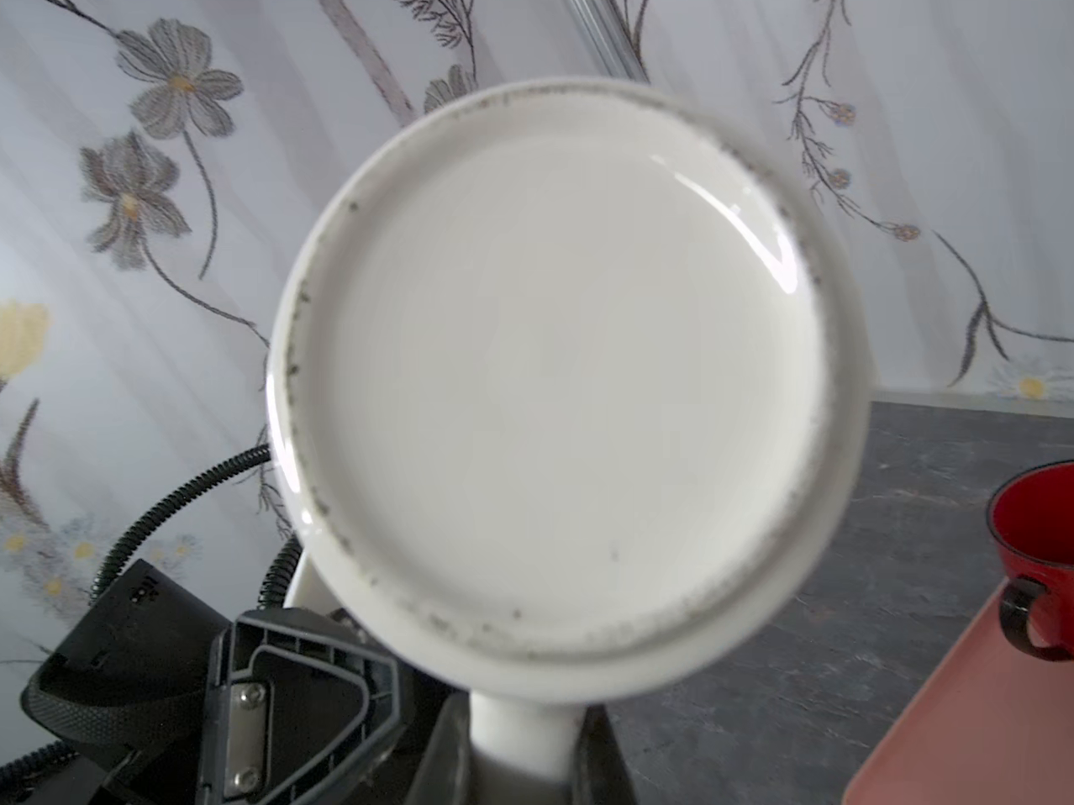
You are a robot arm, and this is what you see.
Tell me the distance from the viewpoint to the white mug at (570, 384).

roughly 0.065m

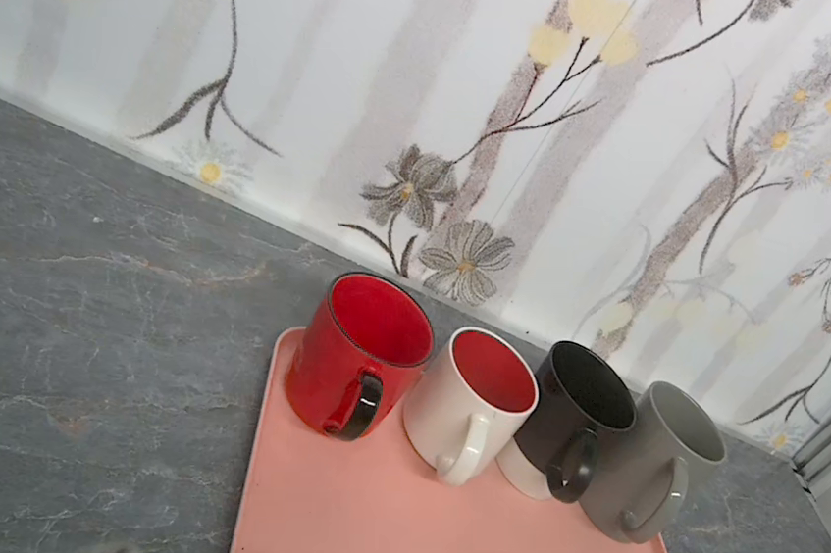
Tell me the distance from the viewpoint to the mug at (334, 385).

roughly 0.457m

